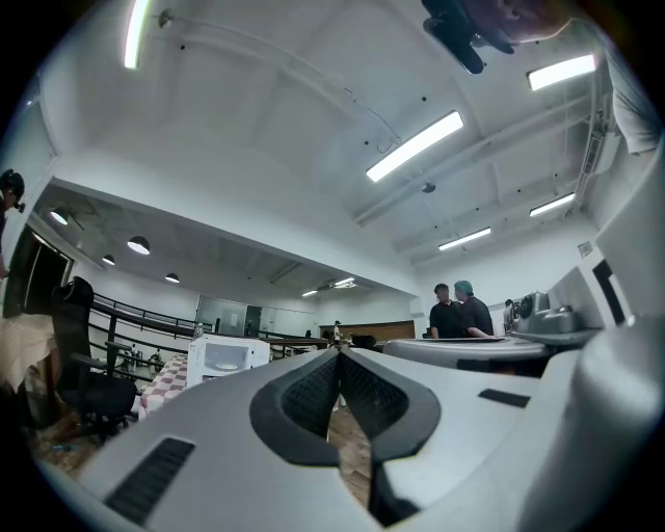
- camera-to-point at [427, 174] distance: 2.24 m
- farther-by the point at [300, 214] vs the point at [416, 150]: 1.15 m
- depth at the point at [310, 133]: 1.96 m
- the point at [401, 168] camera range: 2.26 m
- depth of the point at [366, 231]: 3.57 m
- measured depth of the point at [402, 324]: 4.87 m
